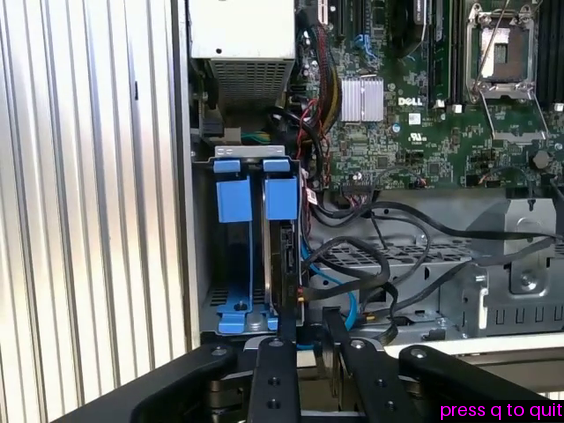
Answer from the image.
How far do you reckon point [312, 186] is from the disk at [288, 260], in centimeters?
Measured point to point, point [312, 186] and the disk at [288, 260] are 14.3 centimetres apart.

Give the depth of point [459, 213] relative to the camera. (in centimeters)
Relative to the camera, point [459, 213] sits at a depth of 39.1 centimetres.

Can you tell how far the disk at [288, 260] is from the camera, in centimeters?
By my estimate, the disk at [288, 260] is 23.1 centimetres from the camera.

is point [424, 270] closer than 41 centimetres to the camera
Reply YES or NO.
YES

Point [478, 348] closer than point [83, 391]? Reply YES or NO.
YES

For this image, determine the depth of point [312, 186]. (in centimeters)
The range from the camera to point [312, 186] is 35.8 centimetres.

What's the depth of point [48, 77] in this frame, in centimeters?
Point [48, 77] lies at roughly 33.8 centimetres from the camera.

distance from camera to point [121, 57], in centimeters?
The distance from the camera to point [121, 57] comes out to 34.7 centimetres.

